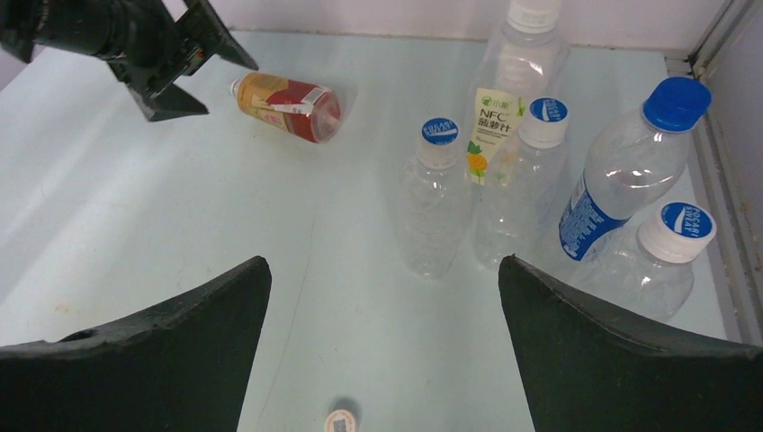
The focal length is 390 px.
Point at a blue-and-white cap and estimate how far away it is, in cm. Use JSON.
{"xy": [677, 233], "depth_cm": 20.5}
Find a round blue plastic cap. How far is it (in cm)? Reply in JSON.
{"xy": [677, 103], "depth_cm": 22.7}
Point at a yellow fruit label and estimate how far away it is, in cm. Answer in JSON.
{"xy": [499, 107], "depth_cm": 35.1}
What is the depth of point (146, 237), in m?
0.49
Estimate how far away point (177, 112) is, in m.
0.45
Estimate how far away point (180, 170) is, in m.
0.55
